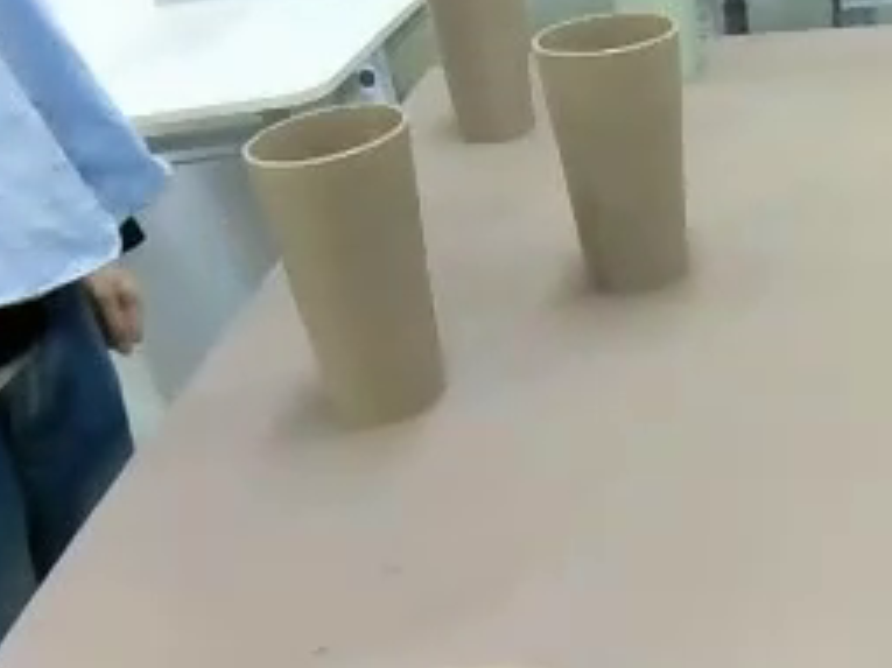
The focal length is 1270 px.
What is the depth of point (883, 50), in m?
1.172
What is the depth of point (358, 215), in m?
0.626
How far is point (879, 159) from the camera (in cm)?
93.3
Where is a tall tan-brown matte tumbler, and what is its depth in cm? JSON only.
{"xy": [334, 169], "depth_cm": 60.9}
